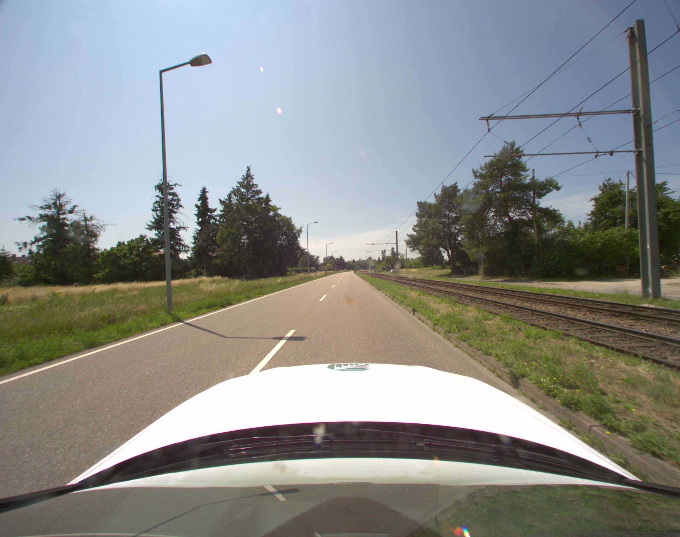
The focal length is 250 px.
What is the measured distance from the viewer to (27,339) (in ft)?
15.0

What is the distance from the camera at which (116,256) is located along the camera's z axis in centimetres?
4562

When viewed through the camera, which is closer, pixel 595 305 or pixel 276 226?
pixel 595 305

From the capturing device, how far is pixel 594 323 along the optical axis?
262 inches

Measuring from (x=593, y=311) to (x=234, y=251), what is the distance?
49635 mm

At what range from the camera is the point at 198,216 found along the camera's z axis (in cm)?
6070

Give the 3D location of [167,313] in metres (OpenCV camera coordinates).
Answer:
(-5.83, 1.50, 8.37)

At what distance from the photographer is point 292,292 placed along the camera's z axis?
656 inches

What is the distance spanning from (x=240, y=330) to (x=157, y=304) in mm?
5168

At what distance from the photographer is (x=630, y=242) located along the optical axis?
22.9 metres

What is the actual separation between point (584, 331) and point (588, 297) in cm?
721

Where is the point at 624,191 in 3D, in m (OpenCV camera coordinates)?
(31.98, -8.49, 29.12)

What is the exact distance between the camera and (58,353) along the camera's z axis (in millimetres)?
4680

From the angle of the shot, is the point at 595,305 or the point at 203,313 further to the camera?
the point at 595,305

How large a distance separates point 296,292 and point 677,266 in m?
36.8

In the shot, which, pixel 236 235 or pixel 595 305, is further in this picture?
pixel 236 235

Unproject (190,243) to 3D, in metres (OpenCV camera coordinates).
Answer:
(-36.63, -5.50, 60.34)

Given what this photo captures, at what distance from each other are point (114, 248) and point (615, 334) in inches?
2540

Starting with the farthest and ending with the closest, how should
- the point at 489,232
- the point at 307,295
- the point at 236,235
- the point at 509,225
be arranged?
1. the point at 236,235
2. the point at 509,225
3. the point at 489,232
4. the point at 307,295

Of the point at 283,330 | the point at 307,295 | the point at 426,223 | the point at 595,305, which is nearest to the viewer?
the point at 283,330

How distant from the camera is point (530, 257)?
2675 centimetres

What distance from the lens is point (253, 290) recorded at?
56.4 ft

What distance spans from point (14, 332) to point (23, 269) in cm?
6735
